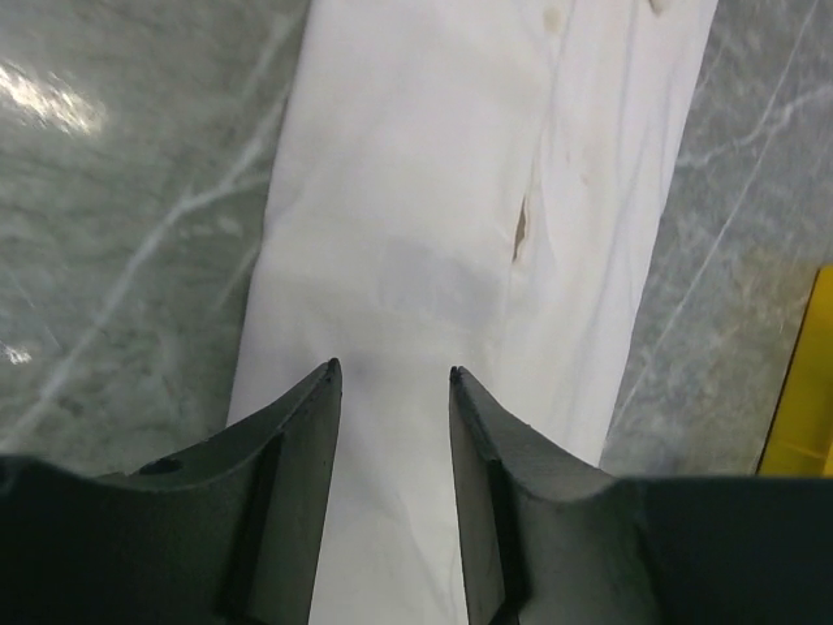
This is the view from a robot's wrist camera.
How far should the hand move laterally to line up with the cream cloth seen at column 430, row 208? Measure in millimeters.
right 11 millimeters
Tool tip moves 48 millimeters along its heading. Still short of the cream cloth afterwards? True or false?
true
